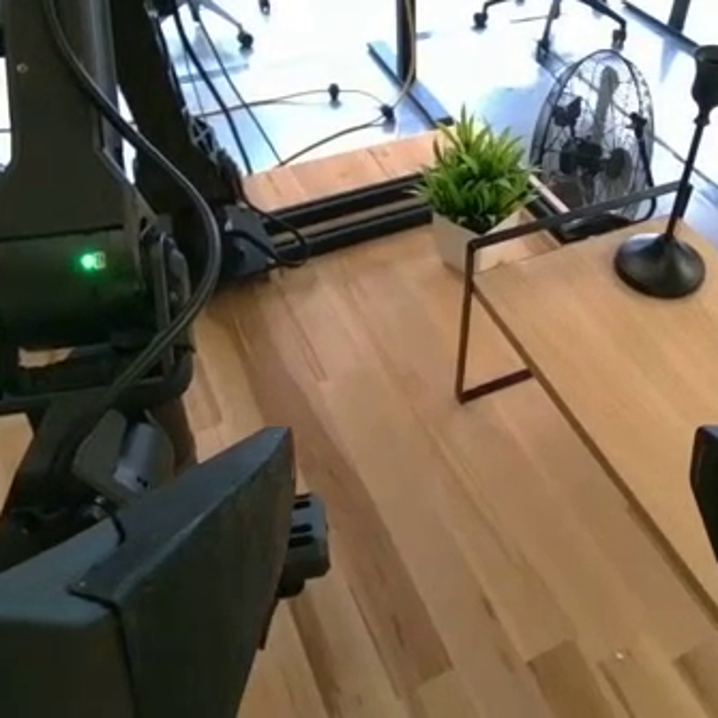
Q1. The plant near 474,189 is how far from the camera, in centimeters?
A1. It's roughly 66.2 cm from the lens.

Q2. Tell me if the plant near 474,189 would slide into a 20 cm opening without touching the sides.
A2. yes

